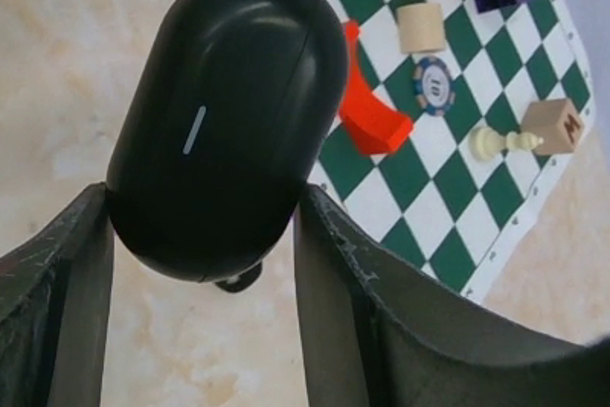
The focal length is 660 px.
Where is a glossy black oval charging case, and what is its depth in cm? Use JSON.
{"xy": [240, 90], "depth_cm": 12.5}
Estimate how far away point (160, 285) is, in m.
0.308
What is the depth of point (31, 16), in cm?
28.6
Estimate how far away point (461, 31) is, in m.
0.465
